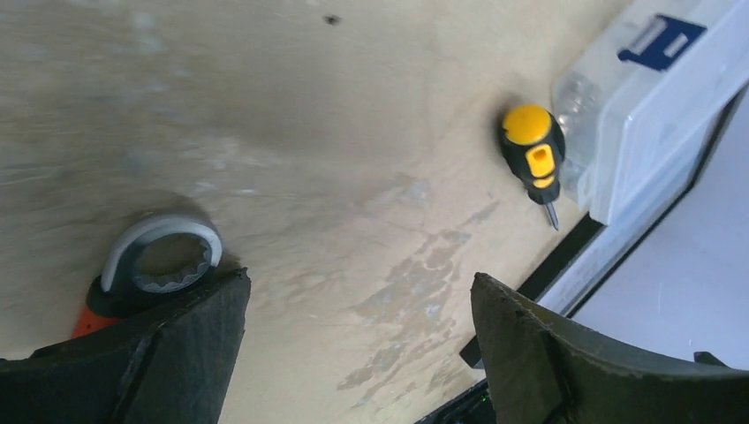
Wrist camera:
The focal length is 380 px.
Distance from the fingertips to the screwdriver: 0.102m.
